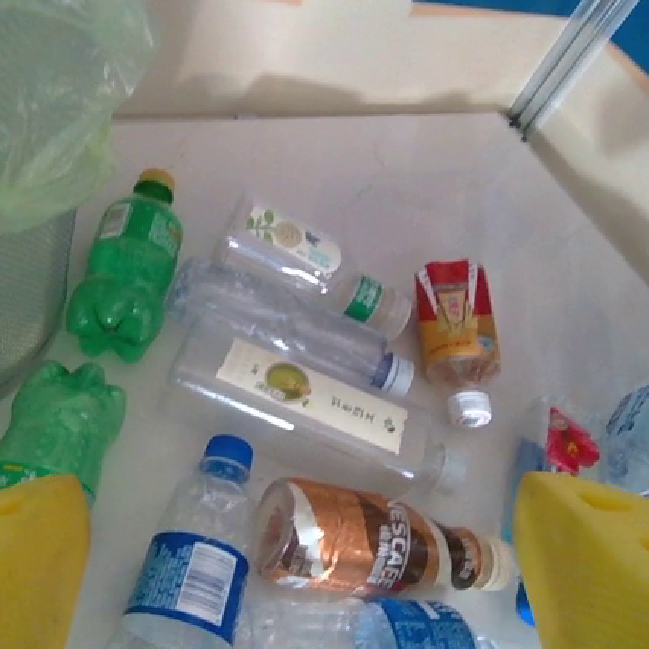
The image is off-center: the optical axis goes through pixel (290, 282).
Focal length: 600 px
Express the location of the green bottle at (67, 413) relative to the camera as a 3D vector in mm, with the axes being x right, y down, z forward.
(-122, 72, 327)
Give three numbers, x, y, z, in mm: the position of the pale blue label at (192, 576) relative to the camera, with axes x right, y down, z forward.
(-48, 144, 292)
